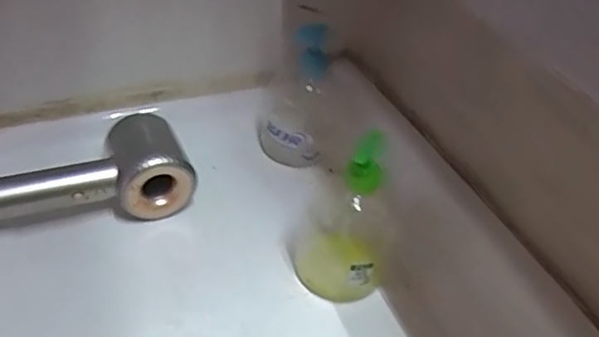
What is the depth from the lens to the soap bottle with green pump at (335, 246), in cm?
50.1
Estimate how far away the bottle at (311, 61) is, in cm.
63.0
